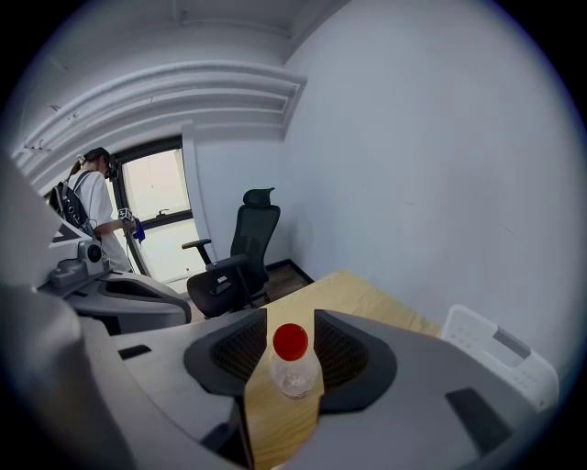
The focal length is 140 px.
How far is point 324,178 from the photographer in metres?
0.976

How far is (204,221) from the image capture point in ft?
4.131

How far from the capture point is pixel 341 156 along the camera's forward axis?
78.5 centimetres

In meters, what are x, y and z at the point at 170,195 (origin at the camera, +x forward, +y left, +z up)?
(1.218, 1.349, 0.505)

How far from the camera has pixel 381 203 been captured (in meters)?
0.652

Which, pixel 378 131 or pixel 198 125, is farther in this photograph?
pixel 198 125

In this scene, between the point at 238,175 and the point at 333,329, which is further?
the point at 238,175

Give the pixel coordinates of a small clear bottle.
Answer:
[292, 364]

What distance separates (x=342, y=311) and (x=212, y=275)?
106.4 centimetres

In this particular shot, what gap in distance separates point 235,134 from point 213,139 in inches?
8.62

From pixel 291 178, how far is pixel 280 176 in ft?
0.545

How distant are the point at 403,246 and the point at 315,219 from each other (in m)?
0.735

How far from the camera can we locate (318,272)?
4.358ft

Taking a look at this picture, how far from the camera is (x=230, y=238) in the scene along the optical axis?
1.446 metres

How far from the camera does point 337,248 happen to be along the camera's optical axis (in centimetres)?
103.8

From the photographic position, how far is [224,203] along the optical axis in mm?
1298

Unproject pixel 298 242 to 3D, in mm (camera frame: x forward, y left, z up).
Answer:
(1552, -80, -28)

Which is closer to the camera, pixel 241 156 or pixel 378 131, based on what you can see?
pixel 378 131
